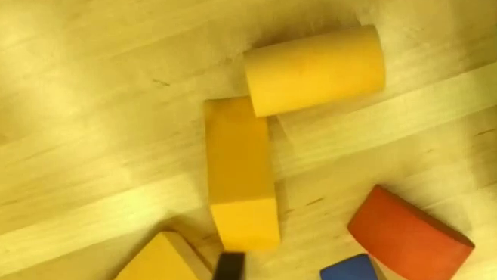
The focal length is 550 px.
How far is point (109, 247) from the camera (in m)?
0.36
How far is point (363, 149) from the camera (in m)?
0.35
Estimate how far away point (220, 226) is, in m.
0.33
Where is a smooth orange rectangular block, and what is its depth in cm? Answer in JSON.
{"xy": [238, 133], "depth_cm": 32.3}
